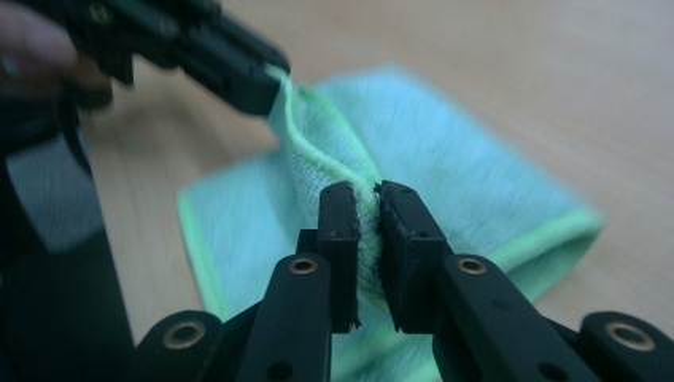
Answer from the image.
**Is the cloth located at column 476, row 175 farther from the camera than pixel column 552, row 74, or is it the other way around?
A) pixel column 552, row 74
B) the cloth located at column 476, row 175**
A) pixel column 552, row 74

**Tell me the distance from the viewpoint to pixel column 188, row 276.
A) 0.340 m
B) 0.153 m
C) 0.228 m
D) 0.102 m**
B) 0.153 m

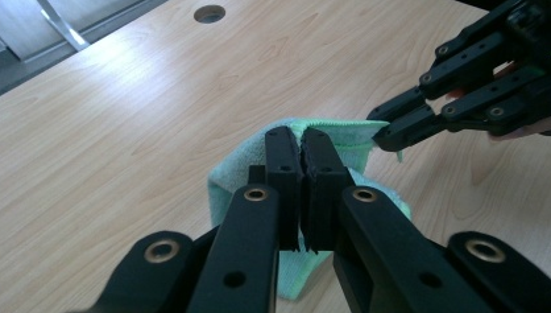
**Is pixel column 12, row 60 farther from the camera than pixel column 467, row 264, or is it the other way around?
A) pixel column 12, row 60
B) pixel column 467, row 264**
A) pixel column 12, row 60

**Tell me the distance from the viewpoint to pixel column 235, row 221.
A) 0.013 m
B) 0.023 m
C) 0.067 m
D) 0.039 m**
C) 0.067 m

